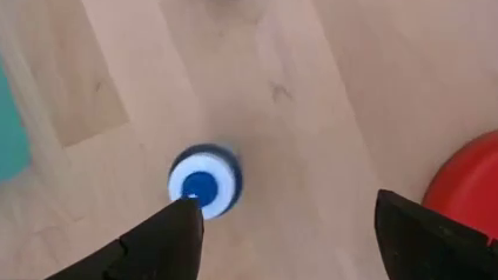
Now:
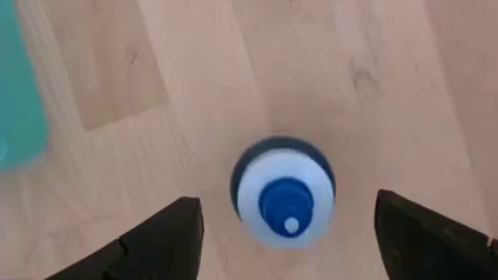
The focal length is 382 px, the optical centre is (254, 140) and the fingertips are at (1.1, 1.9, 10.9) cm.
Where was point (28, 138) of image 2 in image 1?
[15, 157]
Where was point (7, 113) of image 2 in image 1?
out of view
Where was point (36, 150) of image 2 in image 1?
[23, 166]
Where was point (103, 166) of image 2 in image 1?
[79, 176]
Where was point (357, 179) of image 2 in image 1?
[281, 171]
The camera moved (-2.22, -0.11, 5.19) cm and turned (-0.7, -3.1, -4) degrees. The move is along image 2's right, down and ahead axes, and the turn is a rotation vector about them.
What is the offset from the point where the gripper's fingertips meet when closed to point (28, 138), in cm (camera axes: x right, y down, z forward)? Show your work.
Match in image 1: (15, 157)
Lens distortion: small, but there's too little parallax to triangulate reliably
Estimated depth: about 18.3 cm
Right of the camera = (x - centre x) * depth / focal length = (28 - 254) * 18.3 / 382 = -10.8 cm
Down from the camera = (y - centre y) * depth / focal length = (138 - 140) * 18.3 / 382 = -0.1 cm
From the fingertips = (right, down, depth) - fingertips = (-10.8, -0.1, 18.3) - (1.1, 1.9, 10.9) = (-11.9, -2.0, 7.4) cm
Would the fingertips close on that exact spot? no
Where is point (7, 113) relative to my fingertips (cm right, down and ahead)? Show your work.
Match in image 1: out of view, so can't triangulate
Estimated depth: about 16.9 cm
Right of the camera = (x - centre x) * depth / focal length = (7 - 254) * 16.9 / 382 = -10.9 cm
Down from the camera = (y - centre y) * depth / focal length = (113 - 140) * 16.9 / 382 = -1.2 cm
From the fingertips = (right, down, depth) - fingertips = (-10.9, -1.2, 16.9) - (1.1, 1.9, 10.9) = (-12.0, -3.1, 6.0) cm
Would the fingertips close on that exact spot? no
